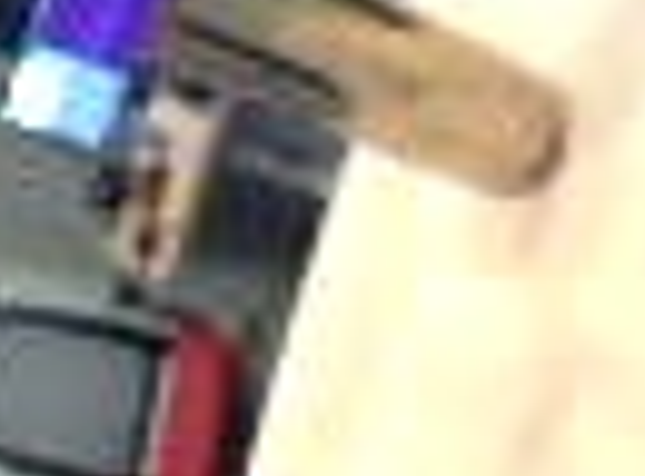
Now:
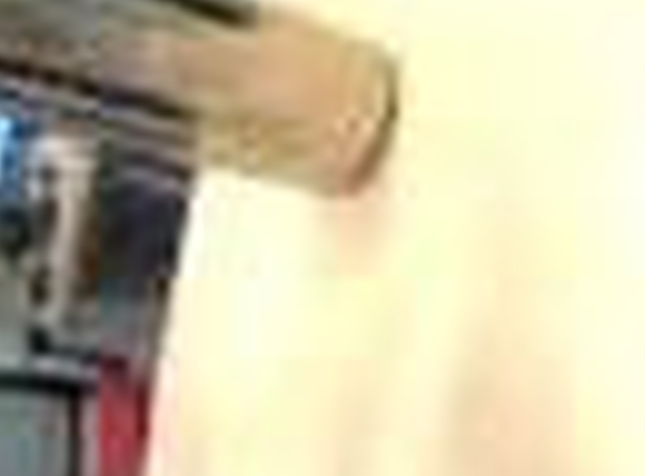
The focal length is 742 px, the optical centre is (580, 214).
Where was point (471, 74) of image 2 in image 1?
[634, 103]
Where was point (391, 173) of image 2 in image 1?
[558, 181]
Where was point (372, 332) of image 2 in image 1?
[540, 316]
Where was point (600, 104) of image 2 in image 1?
out of view
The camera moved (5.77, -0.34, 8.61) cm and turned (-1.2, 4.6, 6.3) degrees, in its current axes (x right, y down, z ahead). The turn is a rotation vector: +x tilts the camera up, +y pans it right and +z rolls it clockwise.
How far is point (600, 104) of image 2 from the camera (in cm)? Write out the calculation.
Same point in image 1: out of view, so can't triangulate
Depth by eye: about 31.6 cm
